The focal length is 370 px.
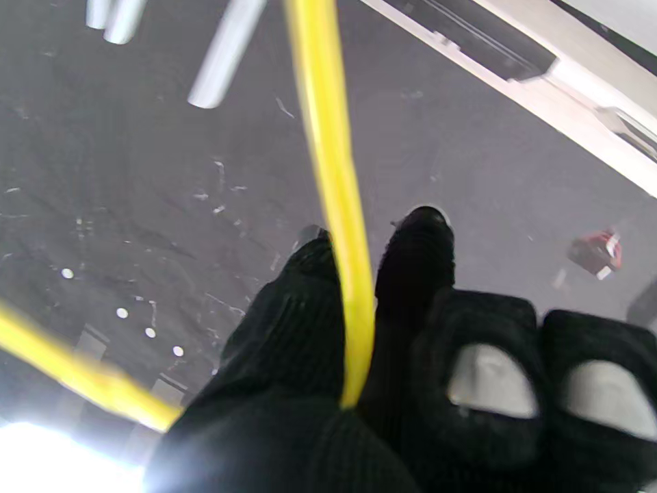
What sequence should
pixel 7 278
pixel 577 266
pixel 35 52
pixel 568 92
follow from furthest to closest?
1. pixel 7 278
2. pixel 35 52
3. pixel 577 266
4. pixel 568 92

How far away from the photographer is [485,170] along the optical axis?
1.490 feet

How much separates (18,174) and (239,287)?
1.261 ft

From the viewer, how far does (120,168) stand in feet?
1.866

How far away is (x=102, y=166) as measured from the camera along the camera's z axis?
0.573 meters

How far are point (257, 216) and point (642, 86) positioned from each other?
49.4 centimetres

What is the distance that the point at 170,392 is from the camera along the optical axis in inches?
27.18

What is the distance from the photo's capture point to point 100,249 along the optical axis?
0.623 metres

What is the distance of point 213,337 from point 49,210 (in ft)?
1.065

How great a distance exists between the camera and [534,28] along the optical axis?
391mm

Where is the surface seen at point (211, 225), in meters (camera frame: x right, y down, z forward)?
(-0.171, -0.031, 0.564)

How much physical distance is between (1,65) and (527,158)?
730 millimetres

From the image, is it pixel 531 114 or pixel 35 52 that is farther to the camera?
pixel 35 52

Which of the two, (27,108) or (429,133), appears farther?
(27,108)

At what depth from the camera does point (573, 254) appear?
469 mm

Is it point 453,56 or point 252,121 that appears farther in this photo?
point 252,121

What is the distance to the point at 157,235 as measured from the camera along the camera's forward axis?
59.1 cm

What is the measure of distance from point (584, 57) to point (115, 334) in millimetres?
796

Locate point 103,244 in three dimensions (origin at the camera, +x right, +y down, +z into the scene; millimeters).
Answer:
(-355, -3, 618)

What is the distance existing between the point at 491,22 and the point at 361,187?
236 millimetres

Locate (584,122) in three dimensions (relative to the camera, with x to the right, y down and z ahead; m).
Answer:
(0.299, -0.145, 0.414)

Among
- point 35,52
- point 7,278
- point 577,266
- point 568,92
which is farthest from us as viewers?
point 7,278

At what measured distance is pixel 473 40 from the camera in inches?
16.17
